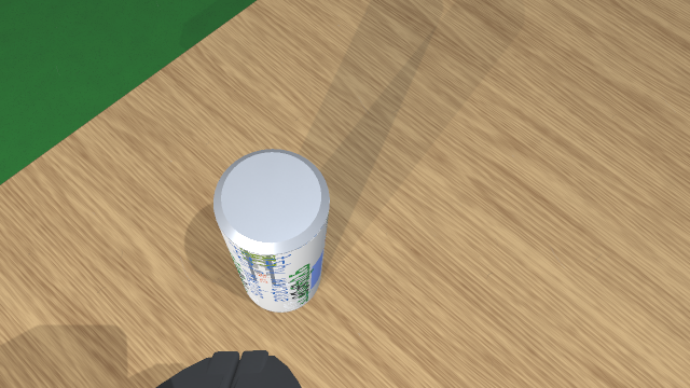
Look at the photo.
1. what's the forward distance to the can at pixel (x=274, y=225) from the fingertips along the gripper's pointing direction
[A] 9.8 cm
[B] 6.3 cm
A
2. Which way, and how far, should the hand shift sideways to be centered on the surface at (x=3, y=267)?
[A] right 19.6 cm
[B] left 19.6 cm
B
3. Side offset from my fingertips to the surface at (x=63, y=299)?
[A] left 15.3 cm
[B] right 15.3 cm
A
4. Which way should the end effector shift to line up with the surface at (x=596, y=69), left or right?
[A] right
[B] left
A
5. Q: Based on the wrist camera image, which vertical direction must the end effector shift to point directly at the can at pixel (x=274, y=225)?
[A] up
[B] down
A
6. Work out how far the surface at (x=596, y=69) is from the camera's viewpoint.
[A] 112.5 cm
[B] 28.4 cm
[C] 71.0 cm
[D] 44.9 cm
D
